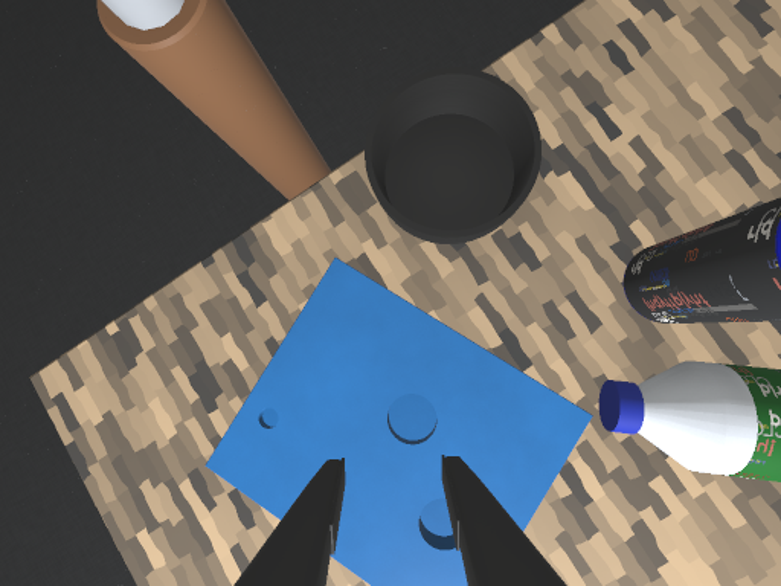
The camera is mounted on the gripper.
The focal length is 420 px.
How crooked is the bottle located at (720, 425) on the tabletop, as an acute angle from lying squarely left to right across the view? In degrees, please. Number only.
6
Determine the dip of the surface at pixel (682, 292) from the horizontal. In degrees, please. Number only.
90
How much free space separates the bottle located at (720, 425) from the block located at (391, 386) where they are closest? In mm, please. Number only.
5
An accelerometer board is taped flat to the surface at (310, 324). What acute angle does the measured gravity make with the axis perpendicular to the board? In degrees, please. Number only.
0
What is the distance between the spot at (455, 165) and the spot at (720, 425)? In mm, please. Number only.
217
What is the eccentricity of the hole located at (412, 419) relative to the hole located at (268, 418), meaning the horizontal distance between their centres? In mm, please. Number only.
95
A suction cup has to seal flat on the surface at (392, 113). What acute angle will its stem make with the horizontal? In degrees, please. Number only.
4
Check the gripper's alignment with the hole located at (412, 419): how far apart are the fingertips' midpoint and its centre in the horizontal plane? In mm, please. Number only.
4
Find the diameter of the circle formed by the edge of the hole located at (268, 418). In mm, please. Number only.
14
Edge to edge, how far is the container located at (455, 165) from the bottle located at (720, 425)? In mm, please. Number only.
114
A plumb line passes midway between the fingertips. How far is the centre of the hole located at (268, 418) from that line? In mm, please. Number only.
91
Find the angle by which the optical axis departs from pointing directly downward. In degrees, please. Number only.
7
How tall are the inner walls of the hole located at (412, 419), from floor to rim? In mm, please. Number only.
10
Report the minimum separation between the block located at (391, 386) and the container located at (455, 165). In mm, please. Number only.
39
